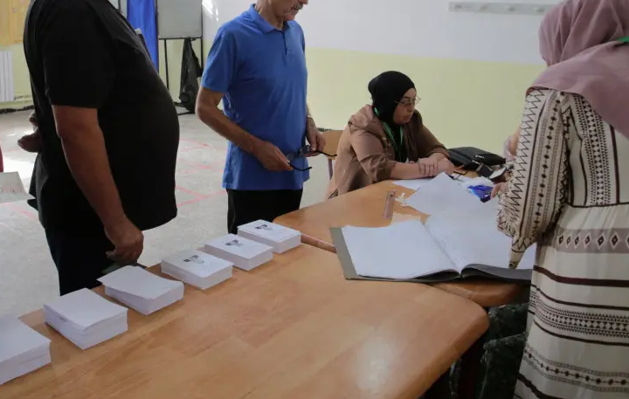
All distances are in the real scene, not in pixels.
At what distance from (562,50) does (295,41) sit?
43.1 inches

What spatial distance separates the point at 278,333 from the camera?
44.9 inches

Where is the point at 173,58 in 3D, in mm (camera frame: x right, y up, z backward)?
(-1930, 1919, -7893)

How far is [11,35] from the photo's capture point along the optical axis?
685cm

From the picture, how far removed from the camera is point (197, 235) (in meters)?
3.67

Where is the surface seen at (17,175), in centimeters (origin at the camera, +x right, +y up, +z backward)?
(-62, 5, -119)

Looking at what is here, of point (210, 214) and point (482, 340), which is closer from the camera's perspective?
point (482, 340)

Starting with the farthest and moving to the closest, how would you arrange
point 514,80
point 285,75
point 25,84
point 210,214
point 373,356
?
point 25,84
point 514,80
point 210,214
point 285,75
point 373,356

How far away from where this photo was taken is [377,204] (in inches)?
79.1

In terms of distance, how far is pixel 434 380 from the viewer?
109 cm

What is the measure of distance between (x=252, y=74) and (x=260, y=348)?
1228 millimetres

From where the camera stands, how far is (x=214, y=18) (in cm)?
737

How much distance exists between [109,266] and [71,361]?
513mm

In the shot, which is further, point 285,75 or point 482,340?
point 285,75

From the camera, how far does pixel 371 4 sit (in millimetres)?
5783

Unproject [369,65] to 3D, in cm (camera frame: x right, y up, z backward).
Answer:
(54, 134, -594)

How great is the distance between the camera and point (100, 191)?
1323 millimetres

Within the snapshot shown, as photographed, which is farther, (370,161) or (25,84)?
(25,84)

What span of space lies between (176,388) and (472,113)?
4800mm

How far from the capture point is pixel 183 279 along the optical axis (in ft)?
4.28

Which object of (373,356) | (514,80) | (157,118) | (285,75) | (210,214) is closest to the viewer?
(373,356)

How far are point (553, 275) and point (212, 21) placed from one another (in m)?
6.85

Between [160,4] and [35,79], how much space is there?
6057 mm
